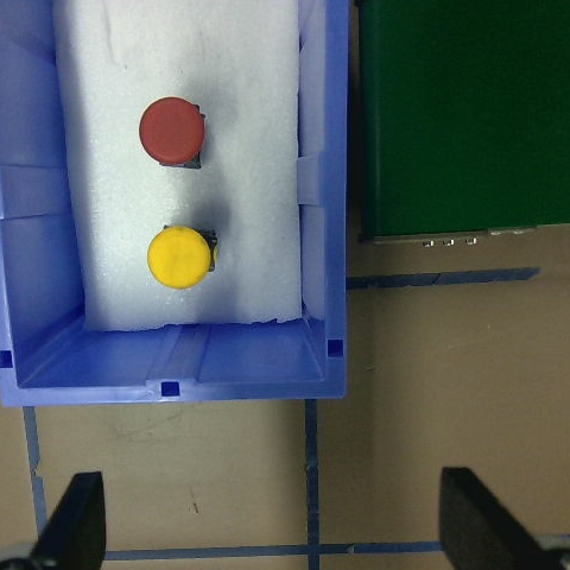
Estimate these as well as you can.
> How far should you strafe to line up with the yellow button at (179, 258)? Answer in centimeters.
4.2 centimeters left
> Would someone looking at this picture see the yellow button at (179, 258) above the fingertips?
Yep
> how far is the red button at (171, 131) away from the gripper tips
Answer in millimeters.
219 millimeters
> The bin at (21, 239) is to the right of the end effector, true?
Nope
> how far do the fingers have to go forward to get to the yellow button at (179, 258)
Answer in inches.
7.3 inches
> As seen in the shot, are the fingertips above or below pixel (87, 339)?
Below
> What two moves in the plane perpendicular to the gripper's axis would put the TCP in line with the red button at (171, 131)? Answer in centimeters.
4.5 centimeters left; 12.9 centimeters up
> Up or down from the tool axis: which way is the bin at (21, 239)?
Up
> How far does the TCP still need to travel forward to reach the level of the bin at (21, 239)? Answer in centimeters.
18.7 centimeters
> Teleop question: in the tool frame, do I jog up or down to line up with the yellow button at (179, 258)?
Up
